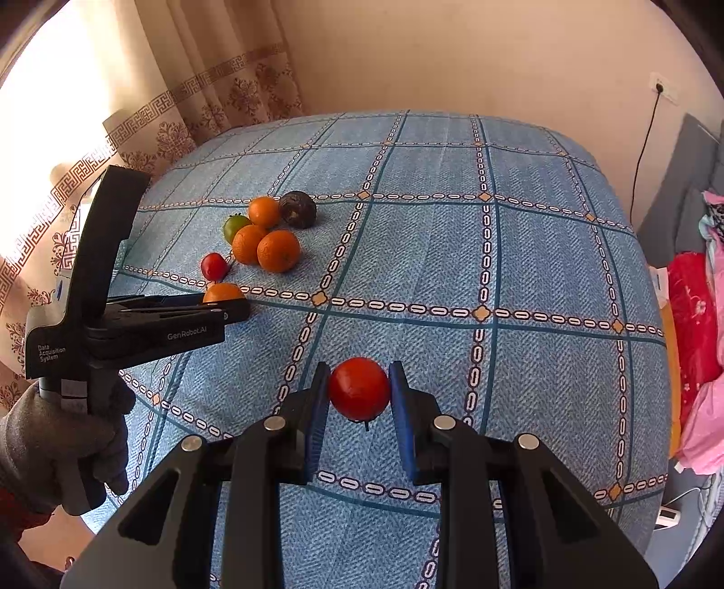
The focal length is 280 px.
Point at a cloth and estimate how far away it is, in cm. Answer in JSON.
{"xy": [521, 254], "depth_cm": 20.7}
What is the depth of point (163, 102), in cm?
40.0
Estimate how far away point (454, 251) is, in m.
0.226
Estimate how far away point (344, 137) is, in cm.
37.7
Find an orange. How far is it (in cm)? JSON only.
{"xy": [222, 291], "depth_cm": 21.3}
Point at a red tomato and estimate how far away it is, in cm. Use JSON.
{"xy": [359, 388], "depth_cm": 10.6}
